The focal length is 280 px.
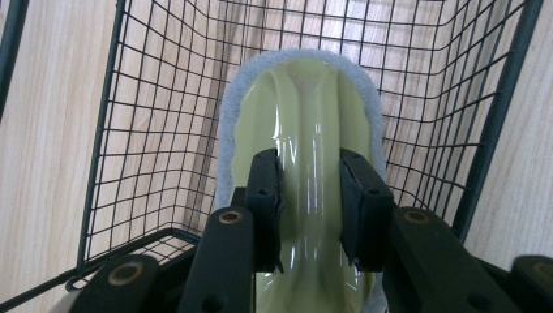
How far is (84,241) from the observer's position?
130 millimetres

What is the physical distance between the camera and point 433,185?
0.152m

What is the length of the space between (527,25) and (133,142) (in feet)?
0.743

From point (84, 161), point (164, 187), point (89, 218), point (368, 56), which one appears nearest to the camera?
point (89, 218)

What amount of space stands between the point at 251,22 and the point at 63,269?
26.2cm

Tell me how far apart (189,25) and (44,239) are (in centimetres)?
22.9

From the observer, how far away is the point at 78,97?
233mm

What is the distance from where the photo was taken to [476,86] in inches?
5.90

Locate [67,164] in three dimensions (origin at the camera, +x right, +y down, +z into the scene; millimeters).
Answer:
(-179, 7, 240)

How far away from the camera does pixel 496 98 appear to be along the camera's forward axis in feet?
0.254

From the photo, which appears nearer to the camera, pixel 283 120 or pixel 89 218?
pixel 283 120

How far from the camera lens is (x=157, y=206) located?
21.3cm

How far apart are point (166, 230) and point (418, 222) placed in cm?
17.3

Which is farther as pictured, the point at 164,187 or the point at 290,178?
the point at 164,187

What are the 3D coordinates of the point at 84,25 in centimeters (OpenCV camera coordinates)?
(-15.6, -10.7, 22.8)

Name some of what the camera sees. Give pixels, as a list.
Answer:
- black wire basket (150,97)

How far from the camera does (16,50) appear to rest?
0.269ft

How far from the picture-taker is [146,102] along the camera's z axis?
8.29 inches
